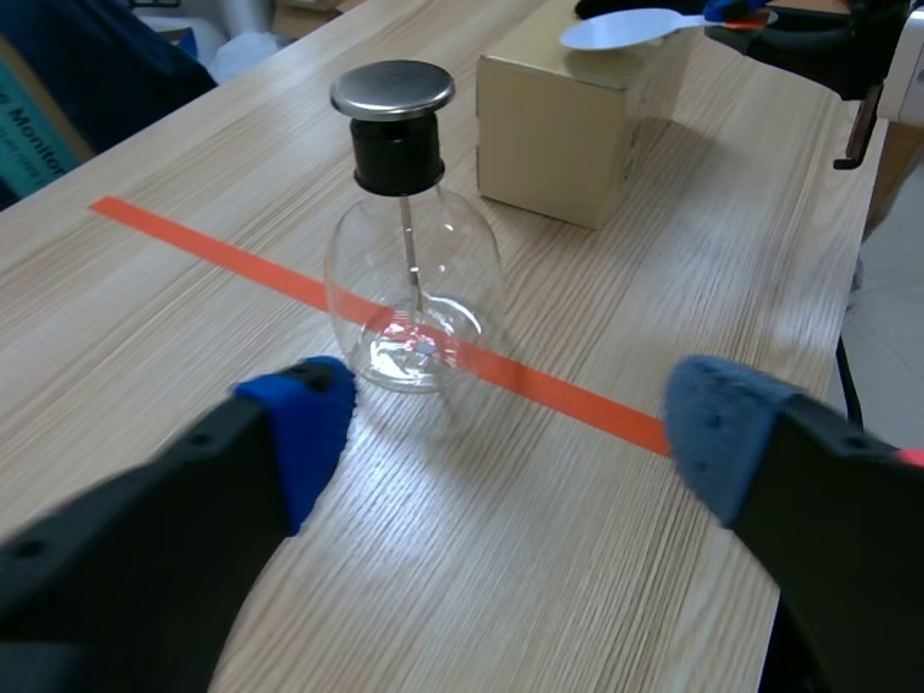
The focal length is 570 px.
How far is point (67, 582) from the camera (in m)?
0.061
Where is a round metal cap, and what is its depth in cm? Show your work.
Location: (393, 90)
Edges: (331, 90), (454, 90)
Size in the image = 454 − 331 = 123 px
True size ≈ 4.8 cm
Depth = focal length × true size ÷ size in the image = 570 × 4.8 ÷ 123 = 22.2 cm
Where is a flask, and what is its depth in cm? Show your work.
Location: (412, 260)
Edges: (386, 62), (427, 392)
Size in the image = √((427 − 386)² + (392 − 62)²) = 333 px
True size ≈ 15.9 cm
Depth = focal length × true size ÷ size in the image = 570 × 15.9 ÷ 333 = 27.2 cm
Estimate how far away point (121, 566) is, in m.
0.069
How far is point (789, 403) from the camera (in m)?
0.093
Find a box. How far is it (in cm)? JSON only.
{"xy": [569, 119], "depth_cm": 35.1}
